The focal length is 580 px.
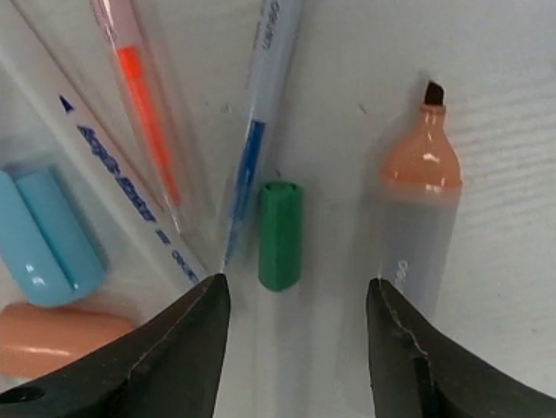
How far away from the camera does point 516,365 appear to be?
183 mm

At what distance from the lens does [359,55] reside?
156 millimetres

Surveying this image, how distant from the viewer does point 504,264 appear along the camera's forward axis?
0.563 ft

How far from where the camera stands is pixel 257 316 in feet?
0.611

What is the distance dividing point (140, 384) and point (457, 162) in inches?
4.16

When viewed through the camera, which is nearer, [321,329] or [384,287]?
[384,287]

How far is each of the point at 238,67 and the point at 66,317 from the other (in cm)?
9.3

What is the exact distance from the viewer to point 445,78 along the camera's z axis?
156 millimetres

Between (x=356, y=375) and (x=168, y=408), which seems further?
(x=356, y=375)

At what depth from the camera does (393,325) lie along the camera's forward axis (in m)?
0.109

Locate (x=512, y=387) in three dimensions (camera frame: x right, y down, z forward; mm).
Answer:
(33, 25, 79)

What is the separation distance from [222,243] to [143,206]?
0.026m

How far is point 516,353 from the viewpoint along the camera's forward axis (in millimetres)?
182

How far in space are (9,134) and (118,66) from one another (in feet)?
0.133

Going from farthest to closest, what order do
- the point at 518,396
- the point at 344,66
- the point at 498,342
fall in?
the point at 498,342, the point at 344,66, the point at 518,396

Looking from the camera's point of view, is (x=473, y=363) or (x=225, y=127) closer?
(x=473, y=363)

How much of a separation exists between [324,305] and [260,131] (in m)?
0.059

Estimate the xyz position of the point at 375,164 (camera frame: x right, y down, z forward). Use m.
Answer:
(0.028, -0.013, 0.166)

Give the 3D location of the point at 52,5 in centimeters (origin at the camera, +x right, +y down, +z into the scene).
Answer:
(-6.0, -5.4, 16.1)

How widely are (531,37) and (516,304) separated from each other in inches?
3.13

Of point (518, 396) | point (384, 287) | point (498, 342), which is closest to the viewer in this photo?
point (518, 396)

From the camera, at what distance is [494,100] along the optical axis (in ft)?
0.512

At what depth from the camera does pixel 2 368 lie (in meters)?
0.186
